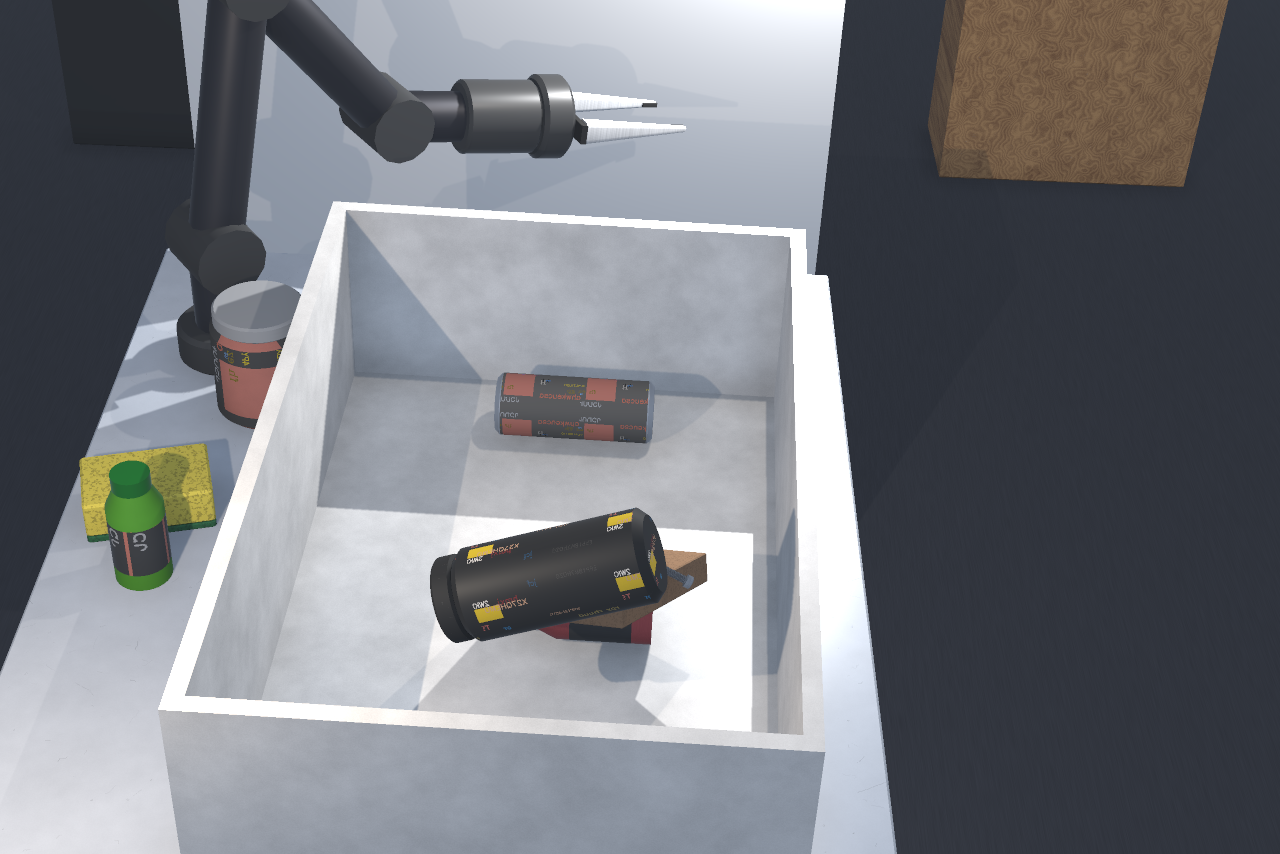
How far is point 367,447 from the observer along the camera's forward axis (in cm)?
164.1

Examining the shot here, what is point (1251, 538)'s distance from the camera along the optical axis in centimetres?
268.7

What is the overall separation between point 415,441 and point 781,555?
35.5 cm

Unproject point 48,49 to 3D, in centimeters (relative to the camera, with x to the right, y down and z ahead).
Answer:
(-113.7, -72.6, 372.0)

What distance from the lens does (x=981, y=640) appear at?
8.202ft

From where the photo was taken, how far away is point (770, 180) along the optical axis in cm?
205.3

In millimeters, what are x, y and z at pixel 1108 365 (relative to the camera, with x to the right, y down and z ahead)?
(729, -96, 3011)

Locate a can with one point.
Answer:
(574, 407)

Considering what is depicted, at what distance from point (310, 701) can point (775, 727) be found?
337mm

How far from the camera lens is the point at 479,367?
1.719 m

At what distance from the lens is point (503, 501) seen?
62.64 inches

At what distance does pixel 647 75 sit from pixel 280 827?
1006 millimetres

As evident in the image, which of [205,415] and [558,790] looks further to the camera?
[205,415]

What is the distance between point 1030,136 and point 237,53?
210.8 centimetres

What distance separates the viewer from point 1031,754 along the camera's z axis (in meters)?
2.342

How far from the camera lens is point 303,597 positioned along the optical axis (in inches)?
58.62

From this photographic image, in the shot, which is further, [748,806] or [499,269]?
[499,269]

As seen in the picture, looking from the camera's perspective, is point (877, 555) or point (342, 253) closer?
point (342, 253)
